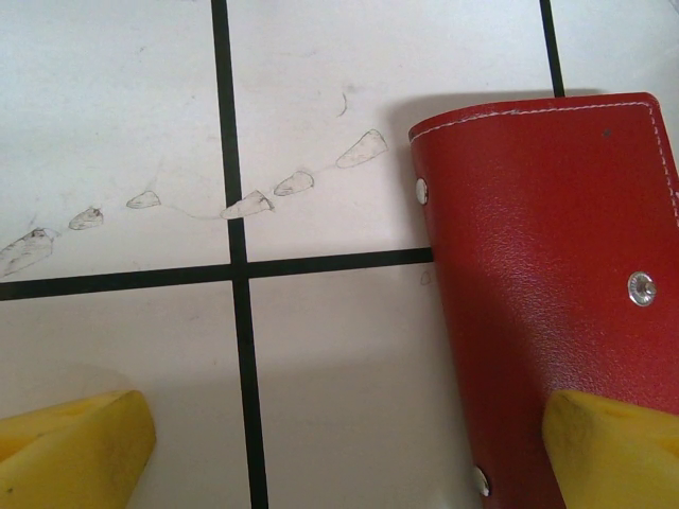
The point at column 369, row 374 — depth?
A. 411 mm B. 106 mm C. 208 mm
B
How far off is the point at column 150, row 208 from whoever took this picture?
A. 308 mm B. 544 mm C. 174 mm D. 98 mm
D
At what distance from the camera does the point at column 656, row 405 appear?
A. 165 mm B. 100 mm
B
